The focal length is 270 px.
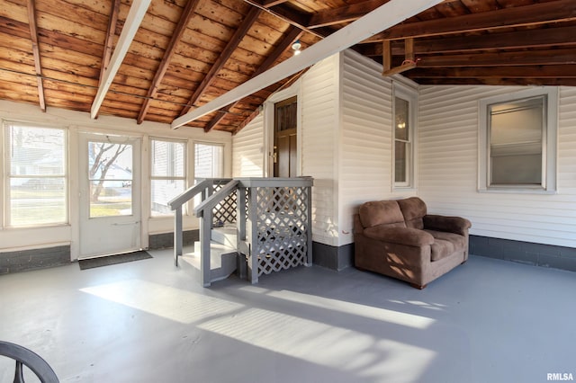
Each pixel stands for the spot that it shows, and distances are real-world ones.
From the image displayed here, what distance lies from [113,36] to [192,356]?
152 inches

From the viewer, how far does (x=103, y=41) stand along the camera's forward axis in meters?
3.66

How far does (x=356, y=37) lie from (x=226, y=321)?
3.02 m

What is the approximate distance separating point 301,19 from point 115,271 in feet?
15.3

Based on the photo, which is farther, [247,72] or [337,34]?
[247,72]

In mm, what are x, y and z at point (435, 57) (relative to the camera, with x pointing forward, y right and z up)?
(3957, 2170, 1971)

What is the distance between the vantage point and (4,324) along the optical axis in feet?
8.79

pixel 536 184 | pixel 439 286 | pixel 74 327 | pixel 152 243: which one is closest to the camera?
pixel 74 327

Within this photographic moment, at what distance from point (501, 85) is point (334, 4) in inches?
132

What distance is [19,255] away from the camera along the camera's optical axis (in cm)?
432

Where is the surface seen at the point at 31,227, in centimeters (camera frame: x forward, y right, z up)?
(448, -429, -59)

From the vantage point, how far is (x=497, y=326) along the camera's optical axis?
2.57 m

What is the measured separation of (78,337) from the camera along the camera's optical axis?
243cm

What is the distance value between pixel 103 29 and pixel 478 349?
540 cm

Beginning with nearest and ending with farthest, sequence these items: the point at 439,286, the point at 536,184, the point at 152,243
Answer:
the point at 439,286, the point at 536,184, the point at 152,243

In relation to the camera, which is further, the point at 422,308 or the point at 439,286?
the point at 439,286

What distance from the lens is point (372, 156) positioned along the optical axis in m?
4.61

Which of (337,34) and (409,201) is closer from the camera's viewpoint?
(337,34)

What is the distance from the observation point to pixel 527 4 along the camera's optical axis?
8.31 feet

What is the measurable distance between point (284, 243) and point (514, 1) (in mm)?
3788

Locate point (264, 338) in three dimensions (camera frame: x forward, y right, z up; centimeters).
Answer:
(240, -21, -132)

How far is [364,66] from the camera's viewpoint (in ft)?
14.6

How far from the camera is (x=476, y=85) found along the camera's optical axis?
485cm
